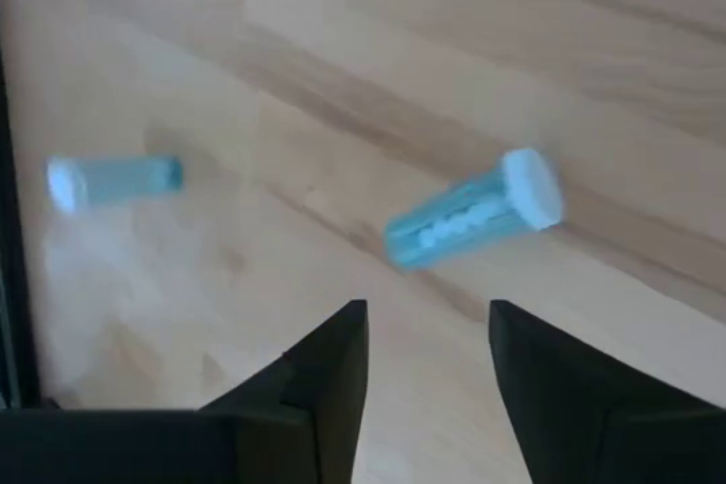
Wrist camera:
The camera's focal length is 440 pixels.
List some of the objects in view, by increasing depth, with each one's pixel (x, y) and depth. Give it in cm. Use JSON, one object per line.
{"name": "blue bottle with white cap", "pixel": [523, 194], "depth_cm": 13.7}
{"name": "light blue tube", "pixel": [76, 185], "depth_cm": 22.6}

